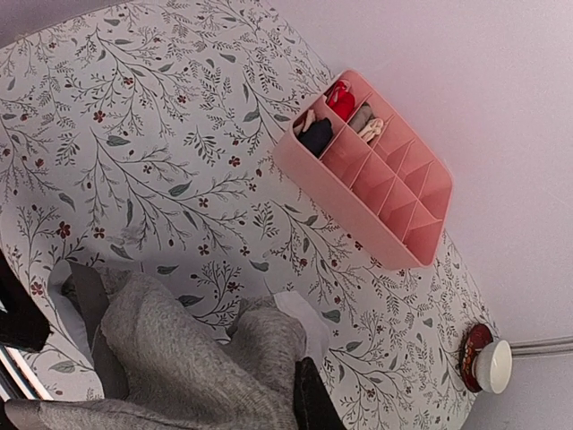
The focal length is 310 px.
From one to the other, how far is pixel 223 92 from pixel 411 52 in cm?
34.1

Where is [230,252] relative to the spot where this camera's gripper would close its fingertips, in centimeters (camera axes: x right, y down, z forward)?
(-7.5, -0.2, 29.0)

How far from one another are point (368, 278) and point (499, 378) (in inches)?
16.07

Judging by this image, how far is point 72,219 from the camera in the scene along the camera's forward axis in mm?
301

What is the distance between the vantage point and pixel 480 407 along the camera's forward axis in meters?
0.522

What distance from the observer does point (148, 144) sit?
374 mm

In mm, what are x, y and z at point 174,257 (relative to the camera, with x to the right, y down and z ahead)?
(-138, 54, 349)

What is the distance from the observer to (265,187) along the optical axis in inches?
17.24

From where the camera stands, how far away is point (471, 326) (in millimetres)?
573

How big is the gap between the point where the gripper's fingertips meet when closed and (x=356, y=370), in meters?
0.384

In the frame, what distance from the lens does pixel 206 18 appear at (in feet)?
1.613

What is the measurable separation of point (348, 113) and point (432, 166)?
196 mm

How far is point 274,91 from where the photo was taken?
1.657ft

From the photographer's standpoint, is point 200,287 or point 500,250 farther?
point 500,250

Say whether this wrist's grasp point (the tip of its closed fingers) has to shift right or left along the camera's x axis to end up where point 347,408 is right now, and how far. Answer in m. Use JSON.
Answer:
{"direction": "right", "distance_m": 0.088}

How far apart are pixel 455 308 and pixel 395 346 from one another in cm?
20.4

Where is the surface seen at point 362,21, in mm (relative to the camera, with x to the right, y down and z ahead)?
(141, -365, 492)

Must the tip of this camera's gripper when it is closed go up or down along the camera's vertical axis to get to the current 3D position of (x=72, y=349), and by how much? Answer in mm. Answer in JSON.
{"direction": "down", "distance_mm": 101}

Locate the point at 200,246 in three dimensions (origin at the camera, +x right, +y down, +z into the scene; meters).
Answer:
(-0.110, 0.043, 0.368)

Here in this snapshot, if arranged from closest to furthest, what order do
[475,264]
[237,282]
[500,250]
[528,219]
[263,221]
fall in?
[237,282] → [263,221] → [528,219] → [500,250] → [475,264]

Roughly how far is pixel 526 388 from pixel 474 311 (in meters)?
0.255

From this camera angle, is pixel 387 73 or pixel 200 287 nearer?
pixel 200 287

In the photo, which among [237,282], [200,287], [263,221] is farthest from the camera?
[263,221]

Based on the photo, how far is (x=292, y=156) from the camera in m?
0.411

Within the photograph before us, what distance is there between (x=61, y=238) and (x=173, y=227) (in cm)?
14.3

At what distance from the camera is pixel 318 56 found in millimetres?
597
